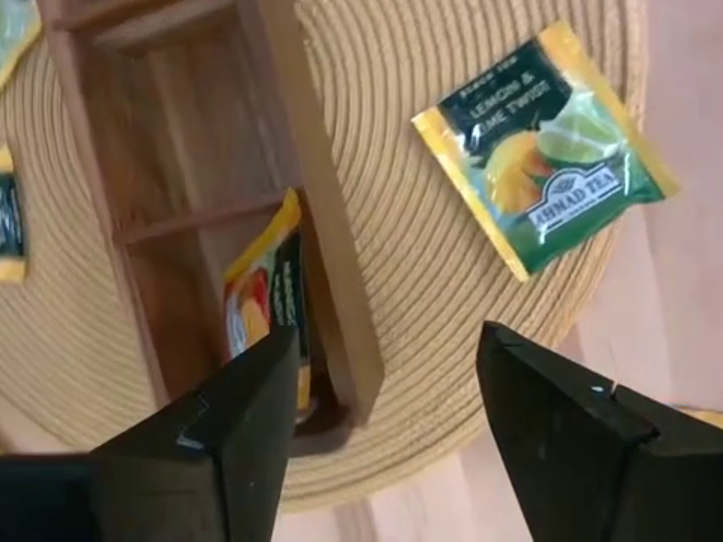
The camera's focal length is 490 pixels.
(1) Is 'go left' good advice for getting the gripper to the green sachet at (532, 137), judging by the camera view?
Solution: No.
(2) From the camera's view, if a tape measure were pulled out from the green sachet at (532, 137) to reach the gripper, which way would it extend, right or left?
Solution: Left.
